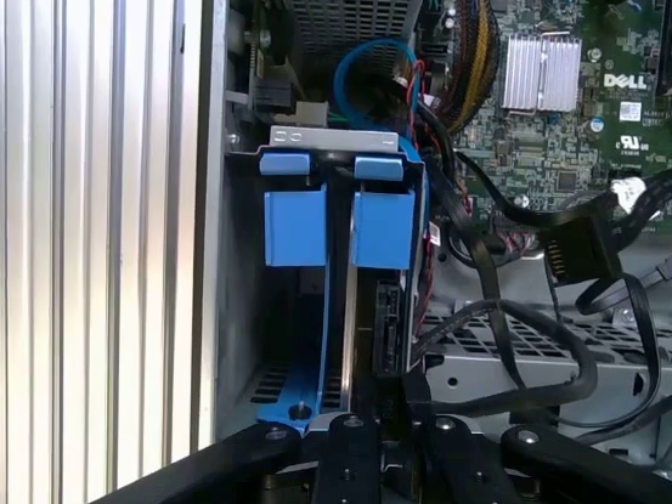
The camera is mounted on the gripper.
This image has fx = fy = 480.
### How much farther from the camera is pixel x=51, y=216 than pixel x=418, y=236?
approximately 0.163 m

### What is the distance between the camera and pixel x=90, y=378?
approximately 0.344 m

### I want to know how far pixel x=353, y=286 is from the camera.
approximately 0.174 m

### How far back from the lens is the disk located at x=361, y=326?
approximately 0.176 m

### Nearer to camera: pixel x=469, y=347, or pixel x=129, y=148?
pixel x=469, y=347

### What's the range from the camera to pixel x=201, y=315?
approximately 0.161 m

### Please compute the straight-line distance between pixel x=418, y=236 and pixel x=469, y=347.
approximately 0.094 m

